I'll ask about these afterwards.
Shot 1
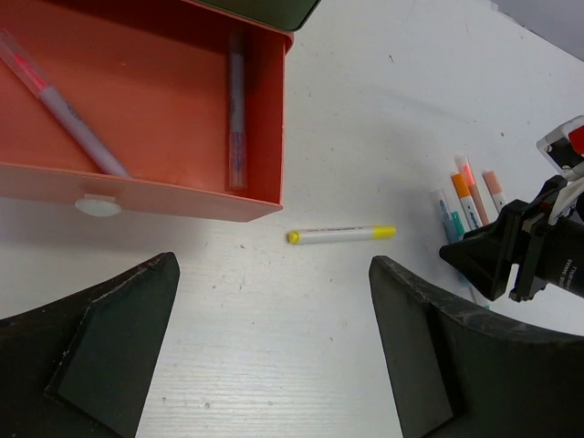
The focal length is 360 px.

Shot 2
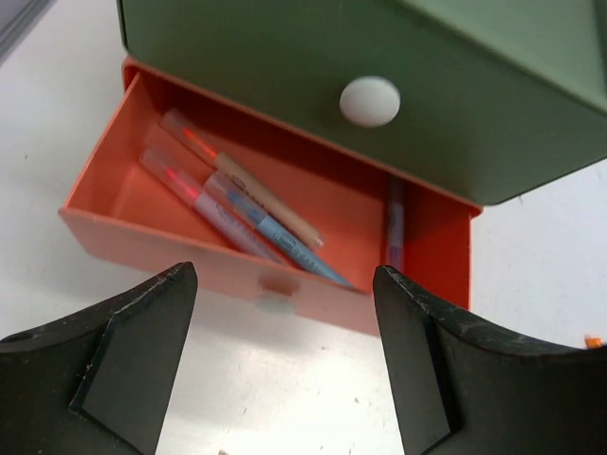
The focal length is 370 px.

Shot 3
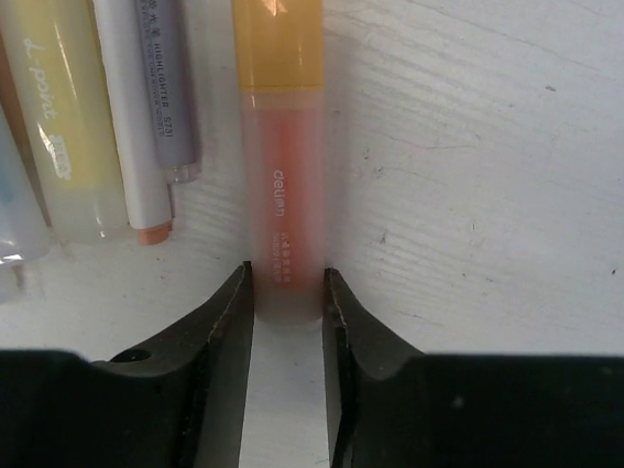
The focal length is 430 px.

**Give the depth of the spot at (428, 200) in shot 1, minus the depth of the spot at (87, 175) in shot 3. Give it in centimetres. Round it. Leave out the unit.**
30

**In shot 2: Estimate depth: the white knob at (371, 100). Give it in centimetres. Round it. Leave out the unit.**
13

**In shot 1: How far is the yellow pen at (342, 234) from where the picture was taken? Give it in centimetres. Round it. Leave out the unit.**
36

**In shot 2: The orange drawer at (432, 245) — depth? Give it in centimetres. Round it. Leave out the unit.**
22

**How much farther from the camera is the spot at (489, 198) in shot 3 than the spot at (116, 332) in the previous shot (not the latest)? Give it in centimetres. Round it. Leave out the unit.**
5

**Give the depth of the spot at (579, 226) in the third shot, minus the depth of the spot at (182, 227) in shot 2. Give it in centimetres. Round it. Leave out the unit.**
-6

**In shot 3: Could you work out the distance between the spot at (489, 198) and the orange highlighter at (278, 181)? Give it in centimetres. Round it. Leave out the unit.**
7

